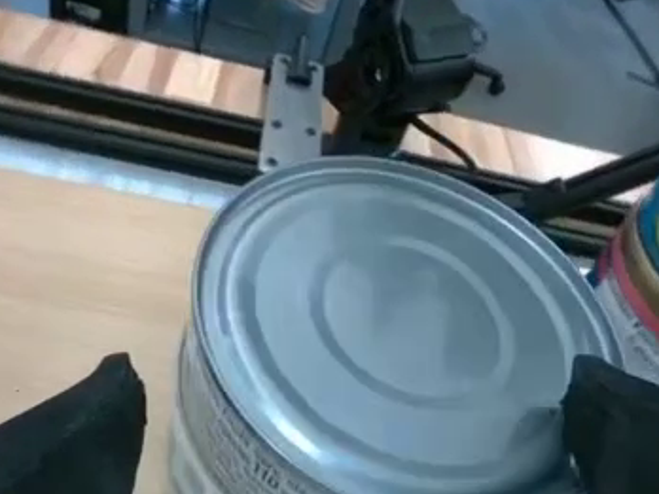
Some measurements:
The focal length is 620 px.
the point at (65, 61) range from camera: 553mm.
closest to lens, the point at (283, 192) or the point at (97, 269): The point at (283, 192).
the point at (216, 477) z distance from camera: 112mm.
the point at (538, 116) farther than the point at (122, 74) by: 1754mm.
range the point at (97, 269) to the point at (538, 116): 2313mm.
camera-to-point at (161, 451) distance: 178mm.
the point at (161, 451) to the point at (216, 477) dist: 74mm.
